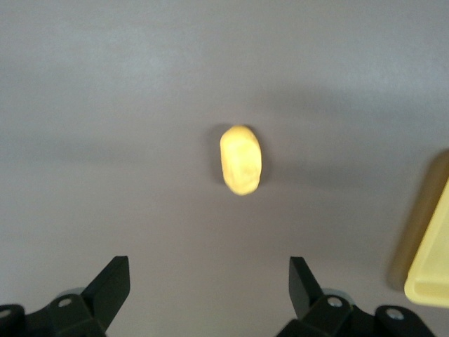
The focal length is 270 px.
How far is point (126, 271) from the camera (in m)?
0.150
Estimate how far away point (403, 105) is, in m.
0.361
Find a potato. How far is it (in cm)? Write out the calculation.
Location: (240, 159)
Opposite edges: (237, 125), (246, 194)
Size in the image = √((246 - 237)² + (194 - 125)²) = 70 px
True size ≈ 9.3 cm
Depth = focal length × true size / size in the image = 270 × 9.3 / 70 = 35.9 cm
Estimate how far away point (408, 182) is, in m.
0.395
